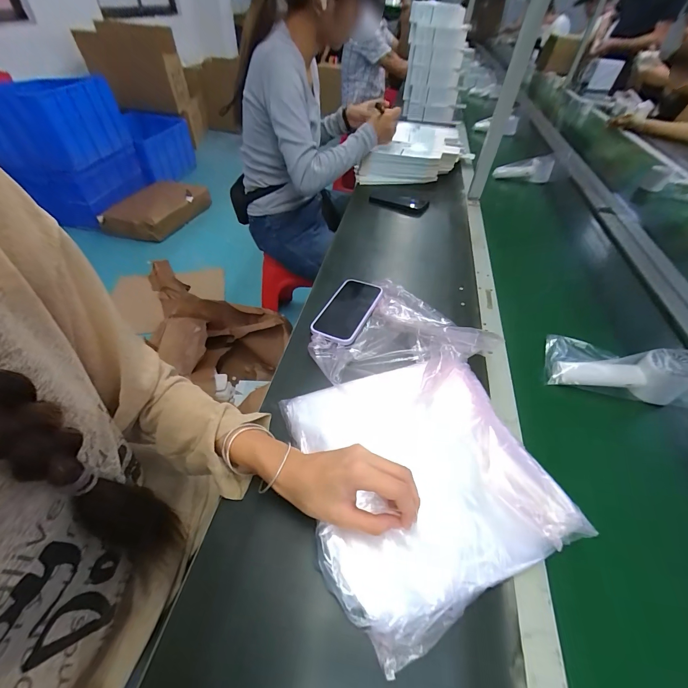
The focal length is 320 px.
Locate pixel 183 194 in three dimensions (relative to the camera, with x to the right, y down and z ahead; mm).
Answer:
(-1003, -940, 2012)

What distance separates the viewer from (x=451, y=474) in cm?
33.9

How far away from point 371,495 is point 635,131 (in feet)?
6.187

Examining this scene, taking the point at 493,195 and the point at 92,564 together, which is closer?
the point at 92,564

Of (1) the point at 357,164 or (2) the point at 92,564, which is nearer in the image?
(2) the point at 92,564

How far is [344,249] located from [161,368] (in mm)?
448

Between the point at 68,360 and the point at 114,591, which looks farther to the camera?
the point at 114,591

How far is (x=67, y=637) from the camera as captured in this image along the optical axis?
27.5 centimetres

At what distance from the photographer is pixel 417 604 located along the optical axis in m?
0.268

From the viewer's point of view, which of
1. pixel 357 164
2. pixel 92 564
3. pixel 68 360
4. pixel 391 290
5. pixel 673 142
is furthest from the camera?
pixel 673 142

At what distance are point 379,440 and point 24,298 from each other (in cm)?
33.4

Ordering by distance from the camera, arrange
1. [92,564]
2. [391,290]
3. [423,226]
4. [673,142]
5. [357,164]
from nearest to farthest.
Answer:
[92,564] → [391,290] → [423,226] → [357,164] → [673,142]

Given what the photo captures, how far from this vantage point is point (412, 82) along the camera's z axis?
1239 mm

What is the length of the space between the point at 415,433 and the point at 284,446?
14.9 cm

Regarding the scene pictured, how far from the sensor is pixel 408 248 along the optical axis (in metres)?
0.694

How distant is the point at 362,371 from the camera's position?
0.463m

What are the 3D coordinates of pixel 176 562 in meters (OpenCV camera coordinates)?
(-0.210, 0.274, 0.403)

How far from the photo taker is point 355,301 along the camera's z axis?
1.846ft

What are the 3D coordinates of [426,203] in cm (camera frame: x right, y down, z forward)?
(21.3, -36.3, 82.9)

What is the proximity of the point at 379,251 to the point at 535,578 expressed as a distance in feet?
1.862

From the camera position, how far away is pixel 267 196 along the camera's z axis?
3.111 ft

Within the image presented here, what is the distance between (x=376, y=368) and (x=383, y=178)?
2.303ft

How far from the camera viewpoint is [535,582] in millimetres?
298
